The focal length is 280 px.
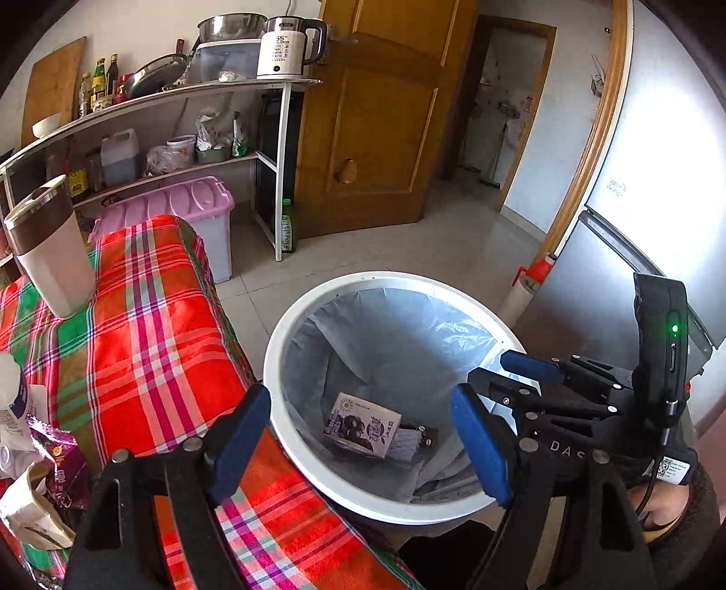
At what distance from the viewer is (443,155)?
2329mm

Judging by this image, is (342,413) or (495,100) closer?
(342,413)

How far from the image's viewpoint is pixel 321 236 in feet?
4.265

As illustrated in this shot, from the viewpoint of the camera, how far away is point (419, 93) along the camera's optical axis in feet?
3.186

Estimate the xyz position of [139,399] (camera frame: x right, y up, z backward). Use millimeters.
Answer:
(-159, -63, -148)

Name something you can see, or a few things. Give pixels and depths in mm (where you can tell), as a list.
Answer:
- shelf rack [181,127]: 807 mm
- purple wrapper [59,459]
- brown coffee sachet [424,434]: 305 mm
- white trash bin [317,472]: 144 mm
- purple drink carton [361,423]: 264 mm
- plaid tablecloth [135,354]: 171 mm

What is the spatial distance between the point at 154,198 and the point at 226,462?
1094 mm

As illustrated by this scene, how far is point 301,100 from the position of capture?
84.4cm

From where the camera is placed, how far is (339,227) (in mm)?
1315

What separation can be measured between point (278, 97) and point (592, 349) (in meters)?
1.454

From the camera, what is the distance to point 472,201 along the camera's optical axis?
2228 mm

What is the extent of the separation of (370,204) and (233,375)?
1281 mm

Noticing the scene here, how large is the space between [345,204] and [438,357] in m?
1.091

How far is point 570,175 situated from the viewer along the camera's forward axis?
59.99 inches

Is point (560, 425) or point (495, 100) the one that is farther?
point (495, 100)

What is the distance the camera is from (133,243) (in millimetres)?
262

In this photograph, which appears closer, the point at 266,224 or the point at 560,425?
the point at 560,425

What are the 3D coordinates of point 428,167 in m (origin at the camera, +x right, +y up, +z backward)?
(0.373, 0.777, -1.329)
